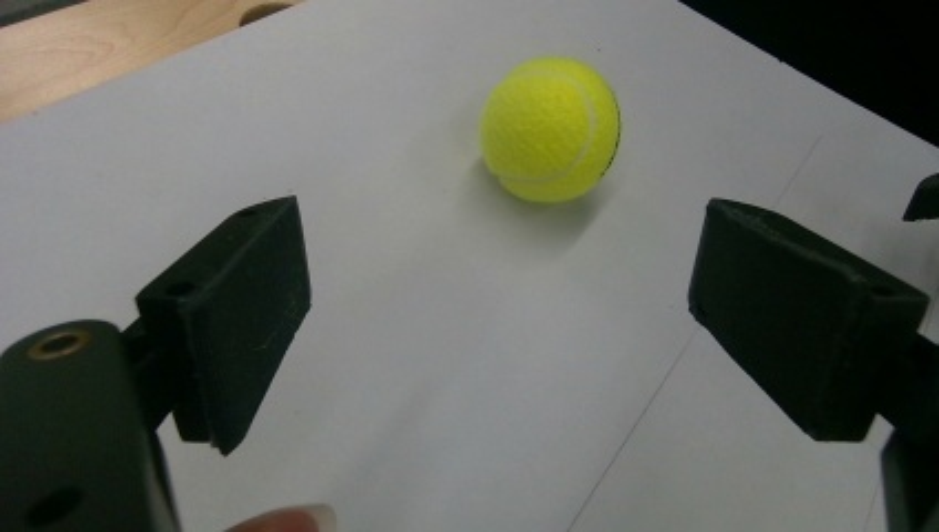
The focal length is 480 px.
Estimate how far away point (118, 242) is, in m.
0.201
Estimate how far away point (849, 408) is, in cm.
7.1
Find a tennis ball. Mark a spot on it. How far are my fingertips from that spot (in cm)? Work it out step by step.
Where the fingertips would meet: pixel (490, 245), depth ~ 10.8 cm
Tennis ball: pixel (550, 125), depth ~ 20.1 cm
Forward = object depth - fingertip depth = 20.1 - 10.8 = 9.3 cm
Right of the fingertips ~ 2.9 cm
Down from the fingertips ~ -5.4 cm
Distance = sqrt(forward**2 + right**2 + down**2) = sqrt(9.3**2 + 2.9**2 + (-5.4)**2) = 11.1 cm
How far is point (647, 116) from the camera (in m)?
0.302
